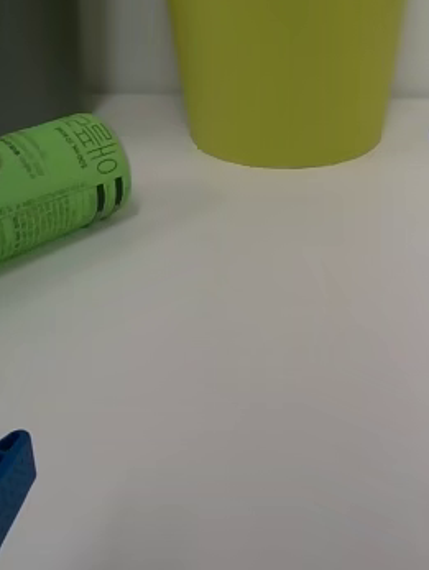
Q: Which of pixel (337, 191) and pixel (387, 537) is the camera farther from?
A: Farther: pixel (337, 191)
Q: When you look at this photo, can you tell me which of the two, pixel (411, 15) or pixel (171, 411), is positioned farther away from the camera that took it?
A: Pixel (411, 15) is further.
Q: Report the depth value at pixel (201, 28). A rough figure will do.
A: Its depth is about 43cm.
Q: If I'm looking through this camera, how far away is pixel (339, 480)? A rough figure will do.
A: I'd estimate 23cm.
